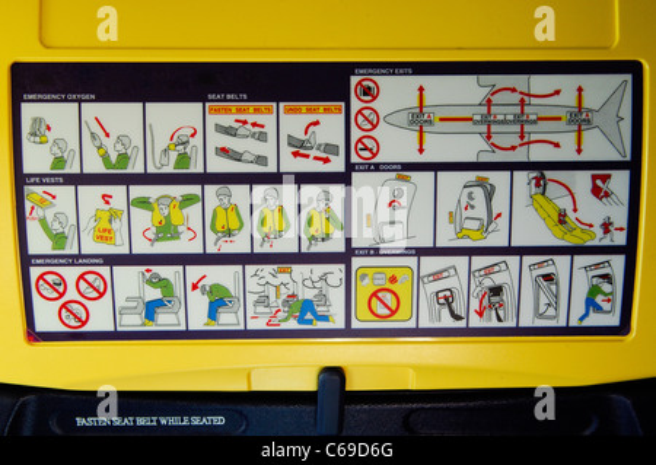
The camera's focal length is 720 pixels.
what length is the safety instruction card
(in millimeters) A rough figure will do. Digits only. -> 295
